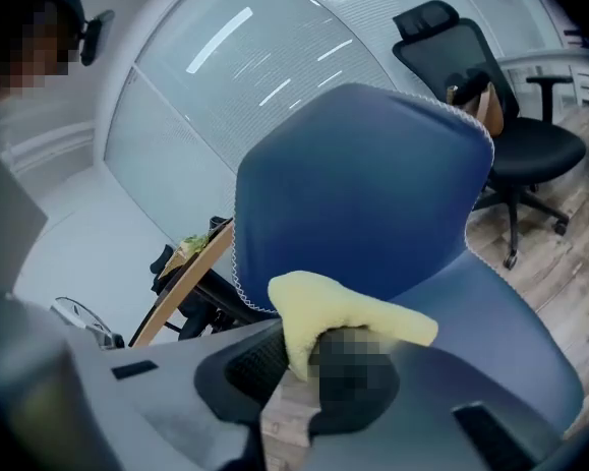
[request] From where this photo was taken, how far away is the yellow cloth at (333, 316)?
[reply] It's 8.4 centimeters away.
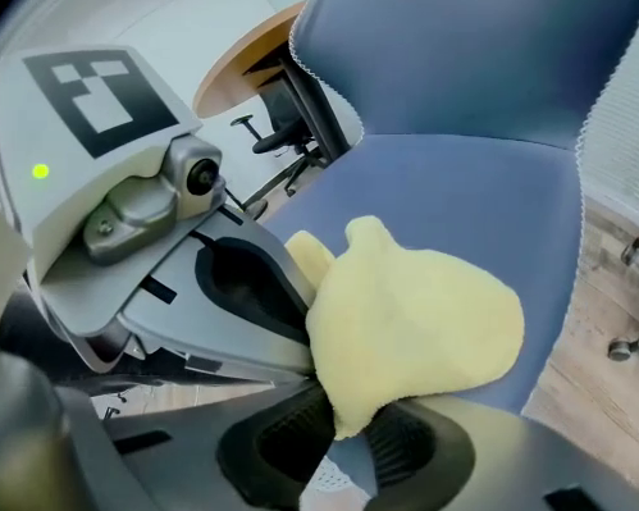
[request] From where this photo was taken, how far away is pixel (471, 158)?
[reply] It's 17.5 centimeters away.
